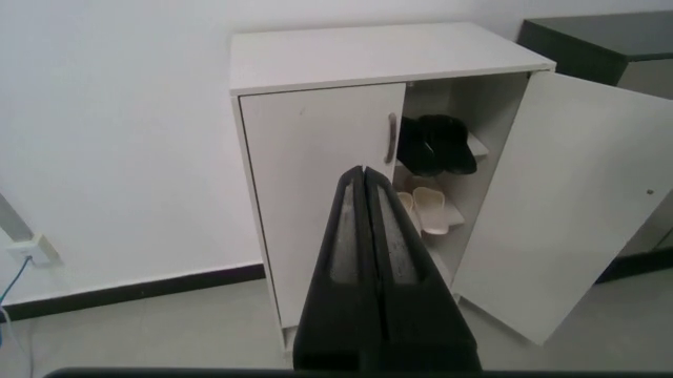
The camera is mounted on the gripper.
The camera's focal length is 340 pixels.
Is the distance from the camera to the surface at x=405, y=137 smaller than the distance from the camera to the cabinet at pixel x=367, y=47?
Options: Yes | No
No

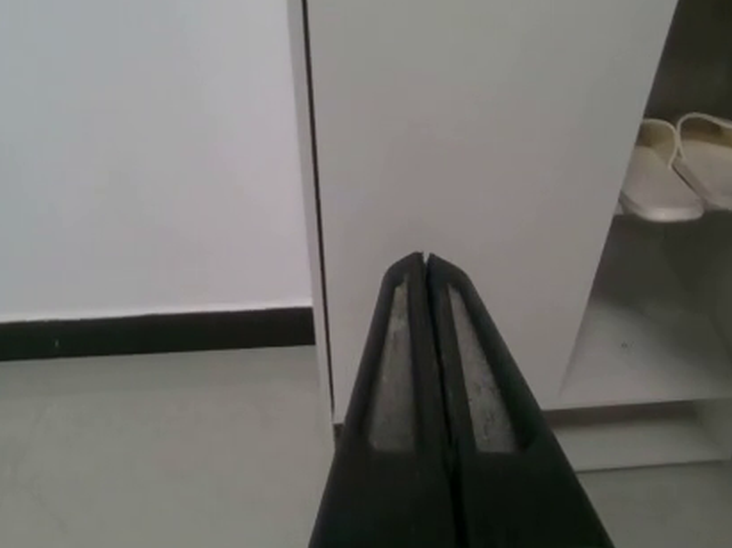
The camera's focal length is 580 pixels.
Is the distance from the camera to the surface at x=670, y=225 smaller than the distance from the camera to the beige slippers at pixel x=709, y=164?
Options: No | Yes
No

